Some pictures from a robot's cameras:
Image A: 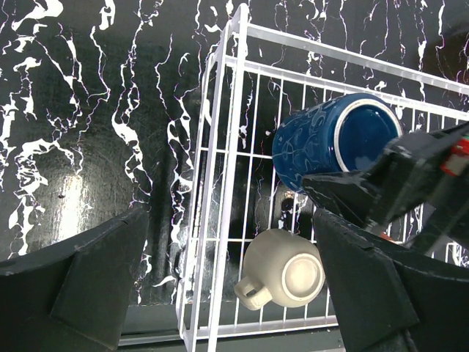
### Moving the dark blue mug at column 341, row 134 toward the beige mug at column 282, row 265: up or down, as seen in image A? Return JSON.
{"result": "down"}

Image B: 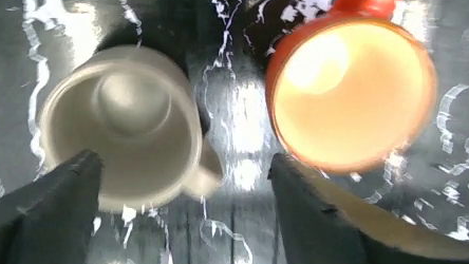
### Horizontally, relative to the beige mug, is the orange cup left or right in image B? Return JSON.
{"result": "right"}

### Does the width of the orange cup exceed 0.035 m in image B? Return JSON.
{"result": true}

